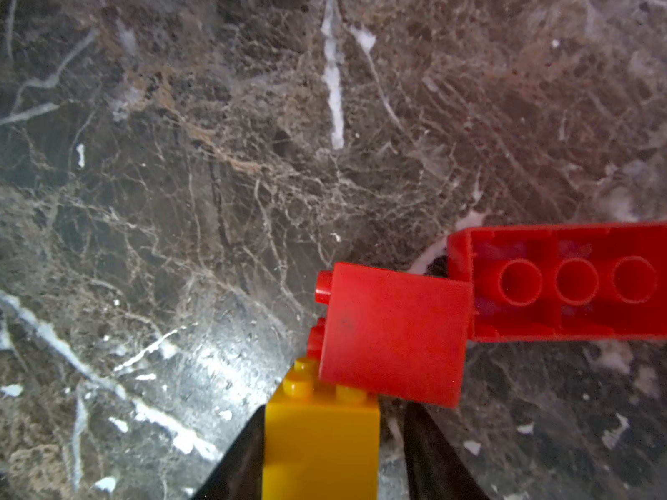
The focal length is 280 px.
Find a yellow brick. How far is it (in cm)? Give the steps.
Pixel: (321, 446)
Opposite edges: (264, 425), (379, 429)
Apparent size = sqrt((379 - 264)**2 + (429 - 425)**2) = 115 px
Actual size ~ 3.1 cm
Distance from the camera = focal length * actual size / apparent size = 280 * 3.1 / 115 = 7.5 cm
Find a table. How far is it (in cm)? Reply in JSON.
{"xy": [157, 195], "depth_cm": 11.4}
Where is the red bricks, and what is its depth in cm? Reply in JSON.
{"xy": [395, 333], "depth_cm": 7.6}
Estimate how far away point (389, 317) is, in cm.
7.6
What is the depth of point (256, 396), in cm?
11.0
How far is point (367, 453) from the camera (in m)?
0.07
